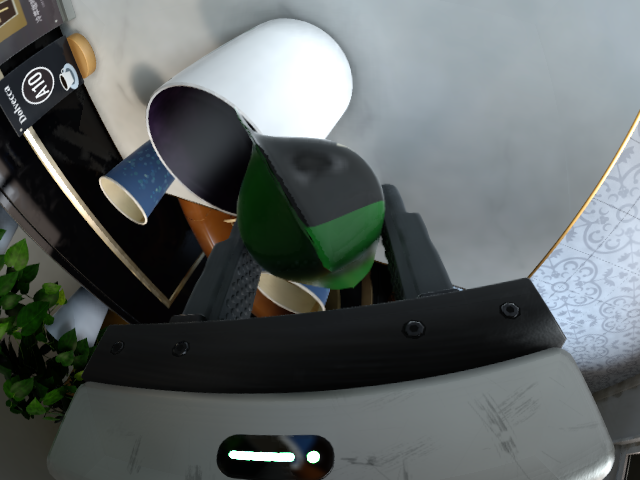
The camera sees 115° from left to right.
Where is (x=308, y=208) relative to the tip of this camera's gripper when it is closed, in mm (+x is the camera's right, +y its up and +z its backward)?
(-3, -4, 62)

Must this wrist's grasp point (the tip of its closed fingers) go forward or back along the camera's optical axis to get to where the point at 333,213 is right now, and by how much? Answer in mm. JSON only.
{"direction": "back", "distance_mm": 59}

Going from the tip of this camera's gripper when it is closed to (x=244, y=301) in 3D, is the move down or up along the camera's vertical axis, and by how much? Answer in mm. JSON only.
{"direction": "down", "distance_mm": 35}

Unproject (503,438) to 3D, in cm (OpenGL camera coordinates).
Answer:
(2.7, -2.9, -3.5)

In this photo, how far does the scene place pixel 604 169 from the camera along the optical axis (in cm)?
21.9

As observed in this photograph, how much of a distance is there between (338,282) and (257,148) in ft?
0.265

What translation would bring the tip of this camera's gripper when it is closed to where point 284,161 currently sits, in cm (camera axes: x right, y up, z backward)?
(-1.1, 1.1, 5.7)

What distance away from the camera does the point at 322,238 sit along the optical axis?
0.288 ft

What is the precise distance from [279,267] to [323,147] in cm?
4.2

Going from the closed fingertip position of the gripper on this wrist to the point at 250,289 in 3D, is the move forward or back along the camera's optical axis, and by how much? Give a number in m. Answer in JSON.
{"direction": "back", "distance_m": 0.031}

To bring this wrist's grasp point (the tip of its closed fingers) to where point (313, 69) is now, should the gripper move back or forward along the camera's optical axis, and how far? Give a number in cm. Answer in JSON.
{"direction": "forward", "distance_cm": 7.1}

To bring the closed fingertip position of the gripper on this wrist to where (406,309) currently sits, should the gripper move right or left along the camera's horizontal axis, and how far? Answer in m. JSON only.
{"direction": "right", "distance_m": 0.018}

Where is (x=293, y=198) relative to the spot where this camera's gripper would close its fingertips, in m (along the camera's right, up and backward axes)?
(-0.007, -0.001, 0.064)

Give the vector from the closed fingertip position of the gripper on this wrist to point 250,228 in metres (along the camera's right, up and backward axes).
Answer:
(-0.023, -0.009, 0.049)

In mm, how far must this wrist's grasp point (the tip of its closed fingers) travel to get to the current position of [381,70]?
191

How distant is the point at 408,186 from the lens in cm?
36.2

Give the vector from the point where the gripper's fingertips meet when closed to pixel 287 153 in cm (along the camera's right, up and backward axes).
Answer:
(-1.0, 1.4, 5.5)

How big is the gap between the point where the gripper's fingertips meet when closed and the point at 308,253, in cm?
6.4

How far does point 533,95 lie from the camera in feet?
0.695

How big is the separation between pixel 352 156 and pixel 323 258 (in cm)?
4.5
